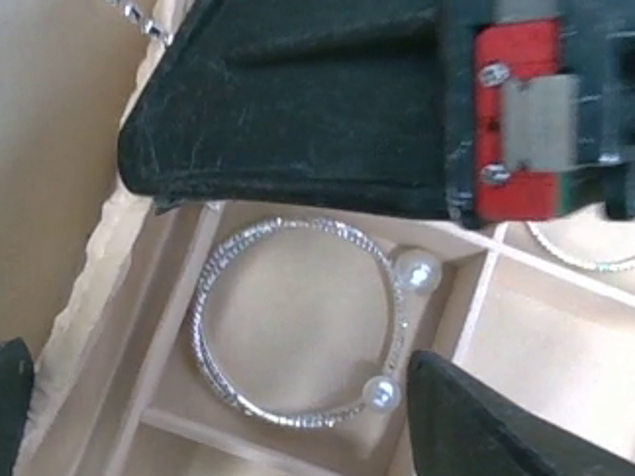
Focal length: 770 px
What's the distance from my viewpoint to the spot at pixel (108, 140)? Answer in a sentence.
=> I'd estimate 0.181m.
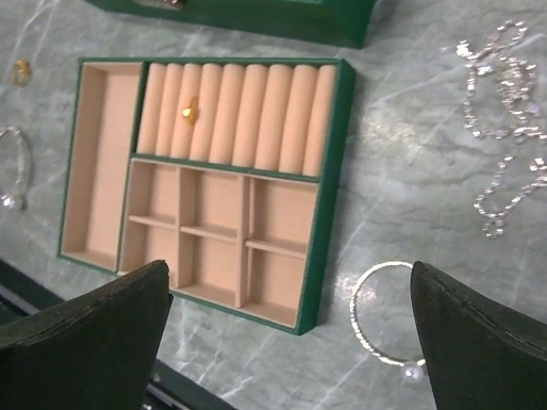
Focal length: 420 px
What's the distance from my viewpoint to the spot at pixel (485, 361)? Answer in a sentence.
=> I'd estimate 0.084m.
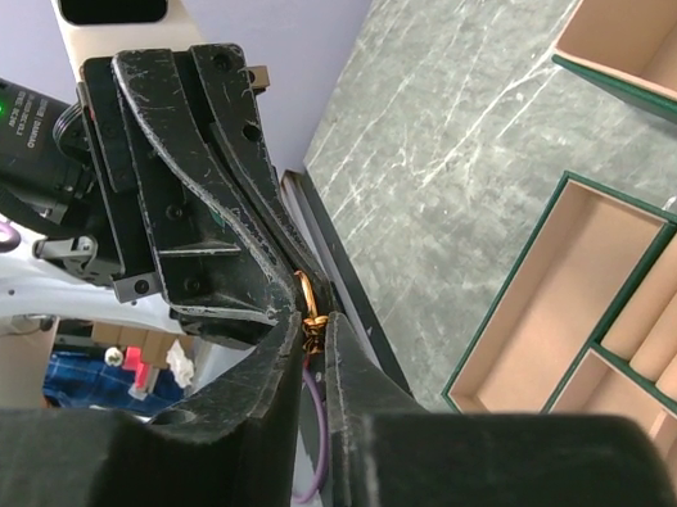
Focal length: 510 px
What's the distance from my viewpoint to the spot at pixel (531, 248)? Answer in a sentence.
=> I'd estimate 0.285m.
